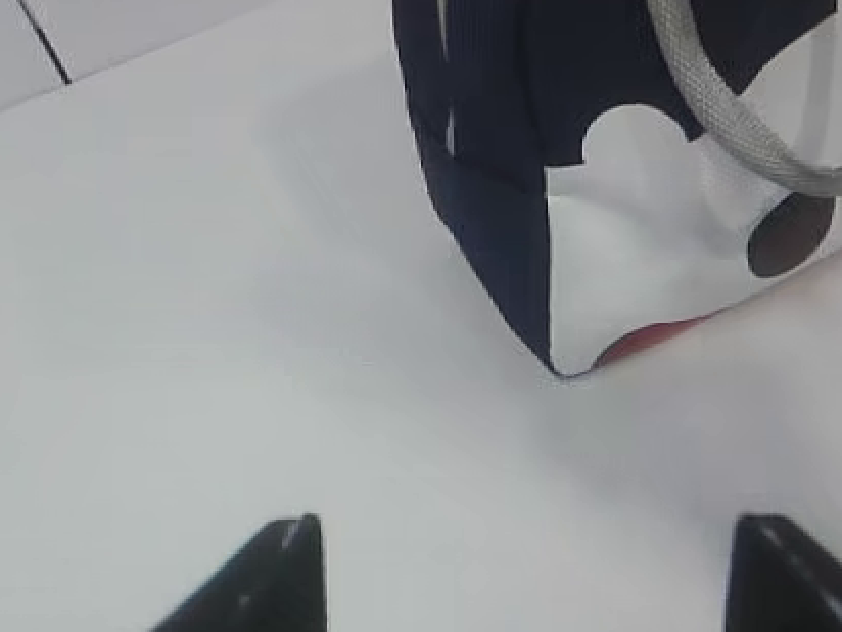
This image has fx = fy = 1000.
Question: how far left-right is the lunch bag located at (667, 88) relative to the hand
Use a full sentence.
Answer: The lateral offset of the lunch bag located at (667, 88) from the gripper fingertips is 5.1 cm right.

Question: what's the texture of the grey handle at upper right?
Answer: woven, like webbing

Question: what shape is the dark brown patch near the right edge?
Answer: It's roughly oval.

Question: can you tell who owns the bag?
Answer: No, the photo doesn't show who it belongs to.

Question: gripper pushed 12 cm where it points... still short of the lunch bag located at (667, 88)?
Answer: yep

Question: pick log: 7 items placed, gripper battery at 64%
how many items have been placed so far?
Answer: 7 items have been placed.

